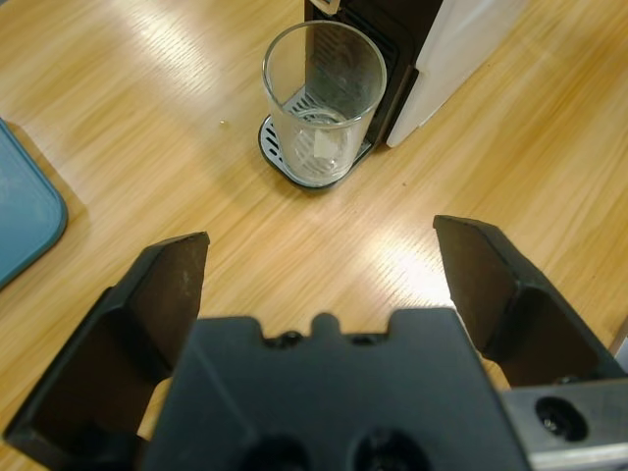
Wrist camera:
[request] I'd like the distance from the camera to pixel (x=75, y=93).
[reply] About 27.0cm.
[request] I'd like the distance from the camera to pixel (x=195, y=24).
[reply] About 29.5cm.
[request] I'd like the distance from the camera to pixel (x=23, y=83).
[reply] About 26.8cm.
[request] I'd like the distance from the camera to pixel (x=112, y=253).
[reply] About 24.5cm.
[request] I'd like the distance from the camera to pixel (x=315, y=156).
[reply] About 20.1cm.
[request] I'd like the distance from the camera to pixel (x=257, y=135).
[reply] About 27.7cm.
